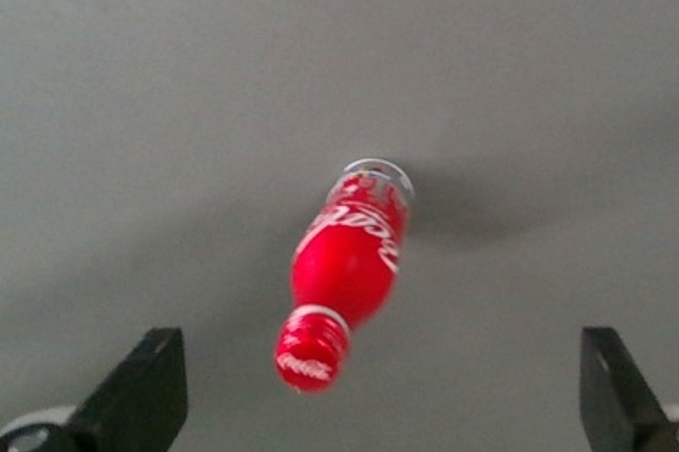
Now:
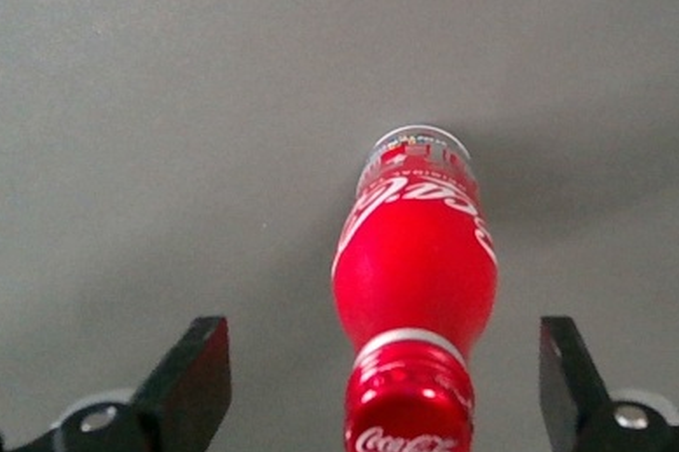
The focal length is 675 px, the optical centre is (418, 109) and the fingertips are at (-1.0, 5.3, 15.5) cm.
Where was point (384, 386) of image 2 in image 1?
[302, 337]
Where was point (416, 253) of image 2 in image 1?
[342, 262]
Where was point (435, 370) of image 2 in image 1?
[331, 332]
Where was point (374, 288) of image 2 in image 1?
[313, 280]
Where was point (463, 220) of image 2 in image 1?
[376, 242]
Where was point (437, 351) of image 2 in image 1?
[335, 322]
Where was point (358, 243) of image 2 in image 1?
[309, 249]
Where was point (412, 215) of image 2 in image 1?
[342, 237]
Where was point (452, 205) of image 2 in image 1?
[371, 231]
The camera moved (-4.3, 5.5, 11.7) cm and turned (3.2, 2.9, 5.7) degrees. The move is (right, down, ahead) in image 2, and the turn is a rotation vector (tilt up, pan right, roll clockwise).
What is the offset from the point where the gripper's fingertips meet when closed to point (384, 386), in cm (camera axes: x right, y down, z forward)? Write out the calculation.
Same point in image 1: (302, 337)
Lens distortion: small
Without the rotation = (302, 337) rotated by (-3.2, -2.9, -5.7) degrees = (290, 395)
Parallax in x = 290 - 384 = -94 px
Pixels from centre = 290 - 418 = -128 px
Depth = (focal length * move right - pixels from centre * move ahead) / parallax = (675 * (-4.3) - (-128) * 11.7) / (-94) = (-2902.5 - (-1497.6)) / (-94) = -1404.9 / (-94) = 14.9 cm
Right of the camera = (x - centre x) * depth / focal length = (384 - 418) * 14.9 / 675 = -0.8 cm
Down from the camera = (y - centre y) * depth / focal length = (386 - 109) * 14.9 / 675 = 6.1 cm
Offset = (right, down, depth) - fingertips = (-0.8, 6.1, 14.9) - (-1.0, 5.3, 15.5) = (0.2, 0.8, -0.6) cm
Would closing now pinch that exact spot? yes
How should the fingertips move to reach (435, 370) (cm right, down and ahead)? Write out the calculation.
Same point in image 1: (331, 332)
Lens distortion: small
Without the rotation = (331, 332) rotated by (-3.2, -2.9, -5.7) degrees = (319, 386)
Parallax in x = 319 - 435 = -116 px
Pixels from centre = 319 - 418 = -99 px
Depth = (focal length * move right - pixels from centre * move ahead) / parallax = (675 * (-4.3) - (-99) * 11.7) / (-116) = (-2902.5 - (-1158.3)) / (-116) = -1744.2 / (-116) = 15.0 cm
Right of the camera = (x - centre x) * depth / focal length = (435 - 418) * 15.0 / 675 = 0.4 cm
Down from the camera = (y - centre y) * depth / focal length = (370 - 109) * 15.0 / 675 = 5.8 cm
Offset = (right, down, depth) - fingertips = (0.4, 5.8, 15.0) - (-1.0, 5.3, 15.5) = (1.4, 0.5, -0.5) cm
Would closing now pinch that exact spot? yes
